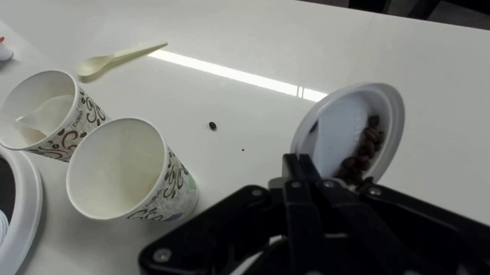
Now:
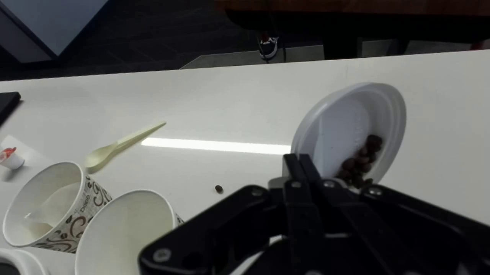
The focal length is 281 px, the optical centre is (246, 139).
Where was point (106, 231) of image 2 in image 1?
[98, 151]
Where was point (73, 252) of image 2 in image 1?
[64, 161]
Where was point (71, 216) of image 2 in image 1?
[63, 129]
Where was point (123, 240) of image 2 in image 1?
[114, 161]
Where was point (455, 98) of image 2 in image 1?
[471, 81]
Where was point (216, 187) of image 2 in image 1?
[210, 123]
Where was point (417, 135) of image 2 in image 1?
[420, 111]
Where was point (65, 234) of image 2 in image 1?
[57, 145]
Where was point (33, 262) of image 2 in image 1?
[25, 161]
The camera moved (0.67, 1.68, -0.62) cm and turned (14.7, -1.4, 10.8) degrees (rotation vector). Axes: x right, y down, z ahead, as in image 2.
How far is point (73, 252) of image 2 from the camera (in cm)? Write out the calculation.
Match in image 1: (64, 161)
Lens distortion: small
With the camera's turn undone = (64, 161) rotated by (-14.7, 1.4, -10.8) degrees = (76, 271)
Parallax in y = 271 − 252 = 19 px
Pixels from centre = 271 − 139 = 132 px
Depth = (focal length × move down − pixels from centre × move ahead) / parallax = (281 × 1.68 − 132 × (-0.62)) / 19 = (472.08 − (-81.84)) / 19 = 553.92 / 19 = 29.2 cm
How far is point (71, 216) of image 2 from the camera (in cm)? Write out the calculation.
Match in image 1: (63, 129)
Lens distortion: small
With the camera's turn undone = (63, 129) rotated by (-14.7, 1.4, -10.8) degrees = (74, 237)
Parallax in y = 237 − 216 = 21 px
Pixels from centre = 237 − 139 = 98 px
Depth = (focal length × move down − pixels from centre × move ahead) / parallax = (281 × 1.68 − 98 × (-0.62)) / 21 = (472.08 − (-60.76)) / 21 = 532.84 / 21 = 25.4 cm
